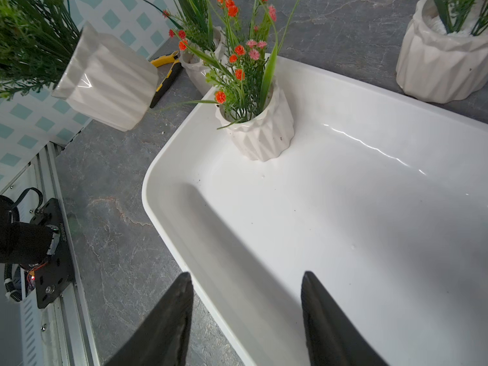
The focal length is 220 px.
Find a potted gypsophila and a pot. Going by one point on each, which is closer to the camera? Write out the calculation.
Potted gypsophila: at (465, 27), depth ≈ 21.2 cm
Pot: at (107, 86), depth ≈ 23.8 cm
Comparison: 21.2 < 23.8
Answer: potted gypsophila
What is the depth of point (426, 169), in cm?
22.6
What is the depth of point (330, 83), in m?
0.242
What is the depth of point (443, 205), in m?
0.213
